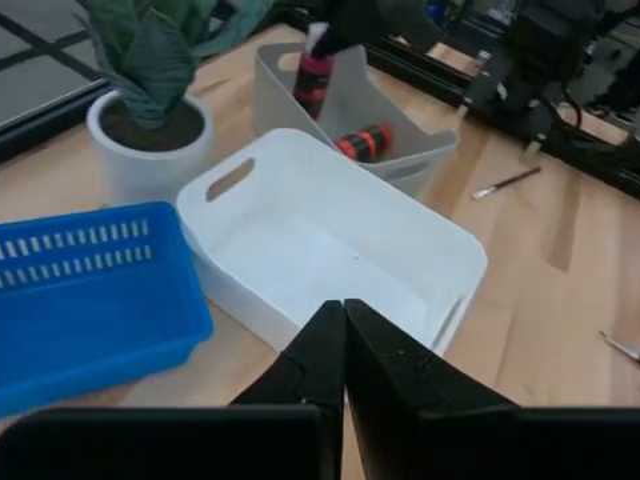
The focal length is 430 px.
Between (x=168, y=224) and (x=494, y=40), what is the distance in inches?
104.90

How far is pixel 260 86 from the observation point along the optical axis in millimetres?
429

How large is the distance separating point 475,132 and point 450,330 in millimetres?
401

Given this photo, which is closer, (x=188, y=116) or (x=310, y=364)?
(x=310, y=364)

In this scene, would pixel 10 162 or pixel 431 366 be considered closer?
pixel 431 366

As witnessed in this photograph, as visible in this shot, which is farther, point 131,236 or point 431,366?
point 131,236

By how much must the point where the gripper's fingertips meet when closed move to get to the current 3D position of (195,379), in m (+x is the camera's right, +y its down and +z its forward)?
(-0.092, 0.074, 0.179)

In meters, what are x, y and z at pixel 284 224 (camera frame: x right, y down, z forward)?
(-0.032, -0.014, 0.393)

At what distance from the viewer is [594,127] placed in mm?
674

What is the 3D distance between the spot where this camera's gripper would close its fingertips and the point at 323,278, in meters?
0.257

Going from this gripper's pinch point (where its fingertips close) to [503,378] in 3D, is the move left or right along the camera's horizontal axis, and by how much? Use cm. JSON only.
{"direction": "right", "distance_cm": 14.1}

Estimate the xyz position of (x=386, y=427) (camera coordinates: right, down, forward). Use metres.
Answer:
(0.011, 0.030, 0.070)

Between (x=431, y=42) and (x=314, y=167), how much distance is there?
0.428ft

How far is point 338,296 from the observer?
1.173 ft

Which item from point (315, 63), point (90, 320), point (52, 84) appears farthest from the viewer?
point (52, 84)

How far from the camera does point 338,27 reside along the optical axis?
0.370 metres

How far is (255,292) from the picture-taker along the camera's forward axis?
0.275 metres

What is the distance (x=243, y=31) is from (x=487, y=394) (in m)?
0.260

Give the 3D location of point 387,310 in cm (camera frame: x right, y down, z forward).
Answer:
(5.6, 5.8, 36.0)

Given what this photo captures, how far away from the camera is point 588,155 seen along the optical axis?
0.577 metres

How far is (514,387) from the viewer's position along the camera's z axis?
0.346 m

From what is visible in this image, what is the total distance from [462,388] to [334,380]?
19mm

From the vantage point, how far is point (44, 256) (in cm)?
29.0

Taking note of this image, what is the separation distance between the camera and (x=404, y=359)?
0.239 feet

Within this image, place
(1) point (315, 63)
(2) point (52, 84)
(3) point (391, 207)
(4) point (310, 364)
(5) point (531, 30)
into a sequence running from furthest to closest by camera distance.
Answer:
(2) point (52, 84)
(5) point (531, 30)
(1) point (315, 63)
(3) point (391, 207)
(4) point (310, 364)

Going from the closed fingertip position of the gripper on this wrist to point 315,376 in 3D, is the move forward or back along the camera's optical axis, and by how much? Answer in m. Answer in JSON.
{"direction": "back", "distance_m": 0.043}

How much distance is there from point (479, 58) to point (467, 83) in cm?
12.1
